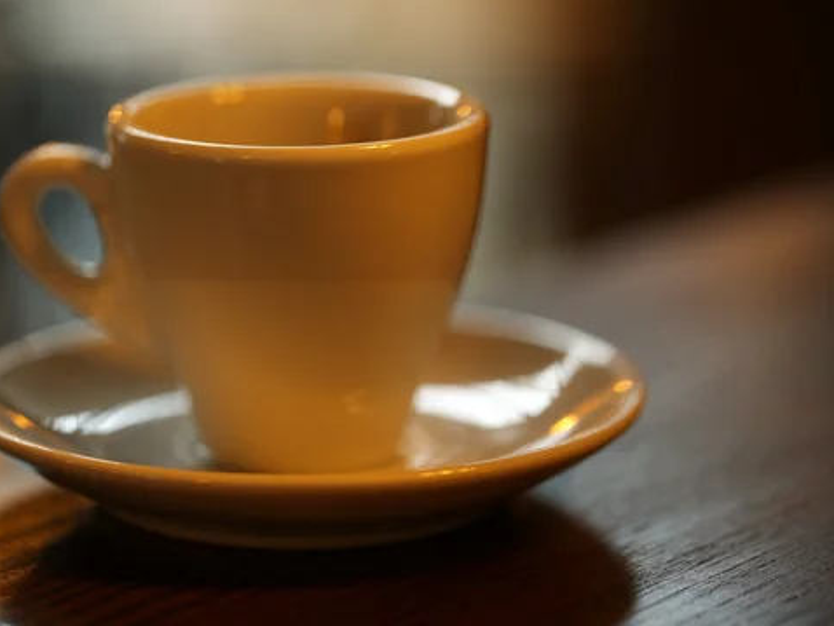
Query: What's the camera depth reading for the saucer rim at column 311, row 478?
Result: 13.7 inches.
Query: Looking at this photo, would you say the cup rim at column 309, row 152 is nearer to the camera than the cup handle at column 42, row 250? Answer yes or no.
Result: Yes.
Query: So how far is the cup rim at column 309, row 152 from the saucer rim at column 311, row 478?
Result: 2.1 inches.
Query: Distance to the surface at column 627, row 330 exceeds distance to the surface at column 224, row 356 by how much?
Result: 4.3 inches.
